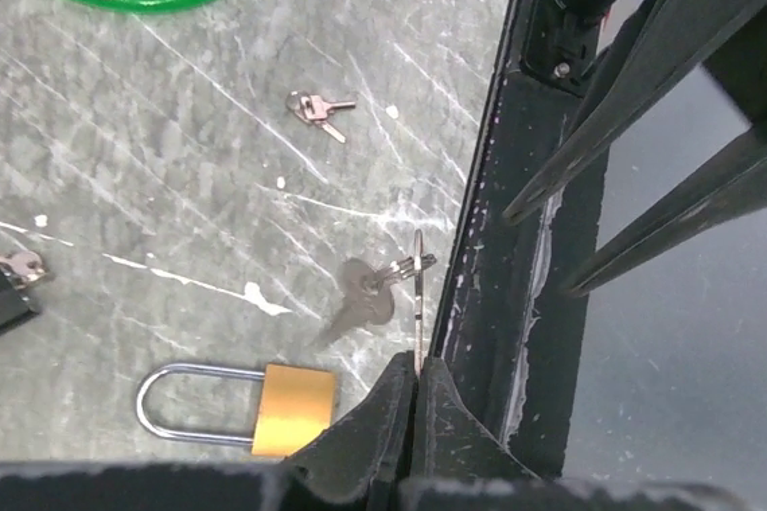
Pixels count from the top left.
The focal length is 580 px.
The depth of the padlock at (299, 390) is 36.5 cm.
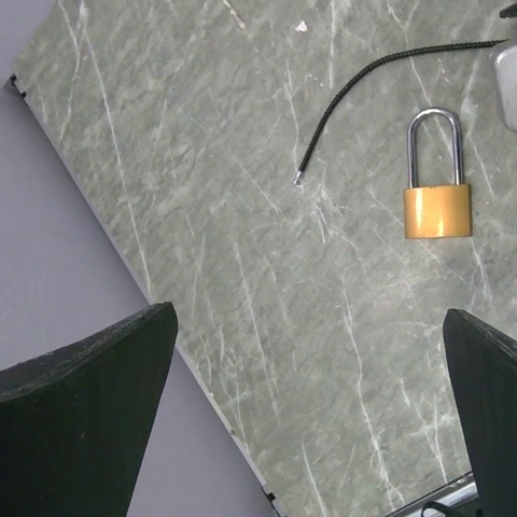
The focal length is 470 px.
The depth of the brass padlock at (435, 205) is 40.1 cm.
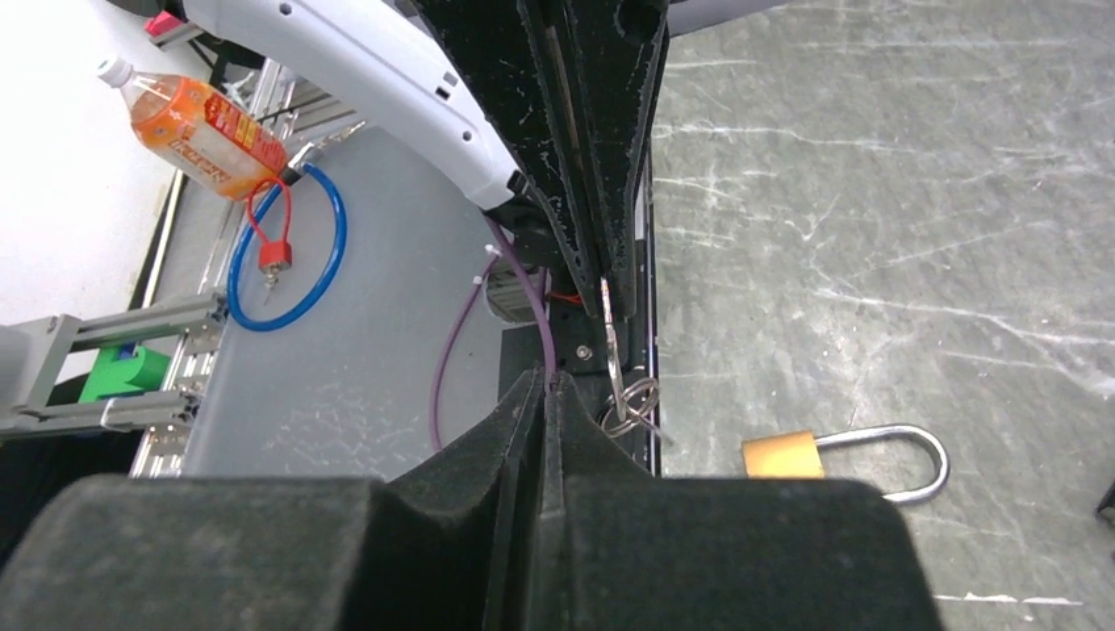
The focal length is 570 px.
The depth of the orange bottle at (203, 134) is 64.6 cm.
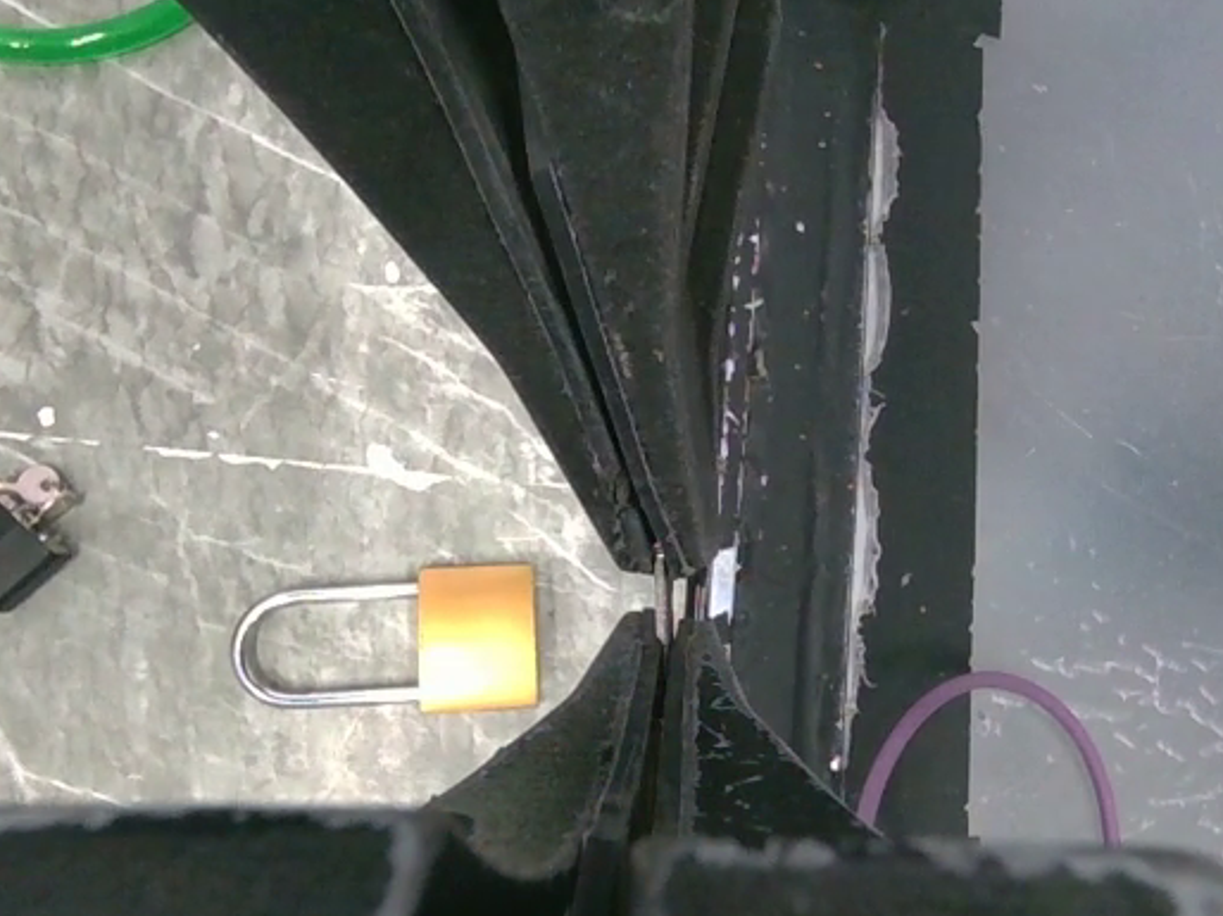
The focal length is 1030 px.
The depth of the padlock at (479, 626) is 39.8 cm.
